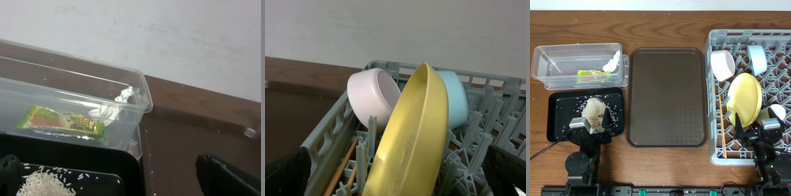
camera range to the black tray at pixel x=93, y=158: 272 mm
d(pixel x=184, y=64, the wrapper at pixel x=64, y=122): 445 mm
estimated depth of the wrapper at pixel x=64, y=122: 284 mm
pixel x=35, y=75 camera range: 377 mm
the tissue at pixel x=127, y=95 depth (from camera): 373 mm
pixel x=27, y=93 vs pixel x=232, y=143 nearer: pixel x=27, y=93
